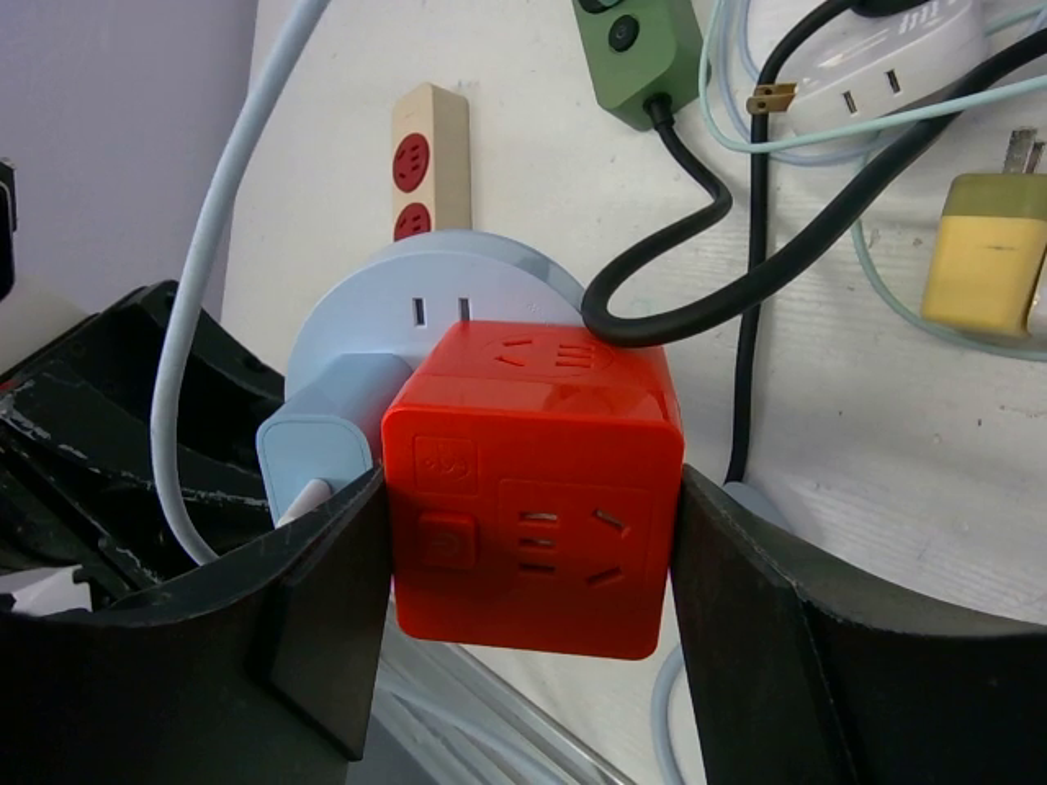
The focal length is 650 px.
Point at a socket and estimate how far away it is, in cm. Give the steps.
Pixel: (368, 313)
Edge pixels: (301, 331), (556, 264)
Size in pixels = sqrt((556 - 301)**2 + (331 - 264)**2) = 264 px
Actual size ~ 7.5 cm
Depth = focal length * actual size / size in pixels = 650 * 7.5 / 264 = 18.5 cm
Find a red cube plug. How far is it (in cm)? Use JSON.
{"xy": [532, 475], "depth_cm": 12.5}
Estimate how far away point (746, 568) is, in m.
0.090
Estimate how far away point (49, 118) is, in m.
0.578
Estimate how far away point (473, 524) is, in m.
0.129
